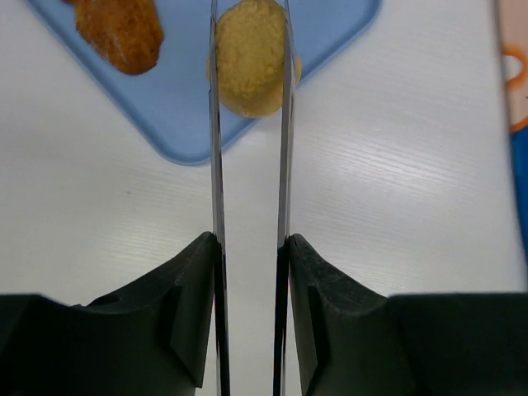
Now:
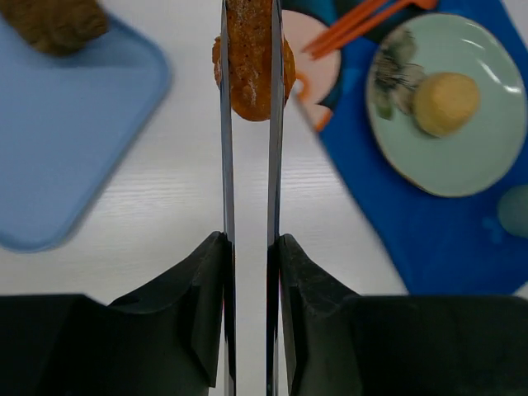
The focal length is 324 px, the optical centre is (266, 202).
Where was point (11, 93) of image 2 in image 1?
out of view
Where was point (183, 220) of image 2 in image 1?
[331, 180]
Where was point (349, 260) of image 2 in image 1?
[483, 282]
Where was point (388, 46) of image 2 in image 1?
out of view
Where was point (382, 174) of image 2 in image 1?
out of view
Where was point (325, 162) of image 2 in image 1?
[504, 167]
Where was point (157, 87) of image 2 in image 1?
[355, 22]
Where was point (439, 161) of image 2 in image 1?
out of view
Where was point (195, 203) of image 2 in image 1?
[350, 166]
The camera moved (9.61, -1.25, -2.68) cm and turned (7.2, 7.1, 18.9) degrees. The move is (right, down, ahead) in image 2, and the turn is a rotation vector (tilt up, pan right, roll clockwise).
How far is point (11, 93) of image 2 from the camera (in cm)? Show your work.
Match in image 1: out of view, so can't triangulate
Estimated depth ≈ 27.5 cm
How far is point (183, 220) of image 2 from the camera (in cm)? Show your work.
Match in image 1: (331, 180)
Lens distortion: small
With the camera's turn undone = (331, 180) rotated by (-7.2, -7.1, -18.9) degrees = (287, 207)
Parallax in x = 287 - 183 = 104 px
Pixels from centre = 287 - 266 = 21 px
Depth = (focal length · move right - pixels from centre · move ahead) / parallax = (324 · 9.61 - 21 · (-2.68)) / 104 = (3113.64 - (-56.28)) / 104 = 3169.92 / 104 = 30.5 cm
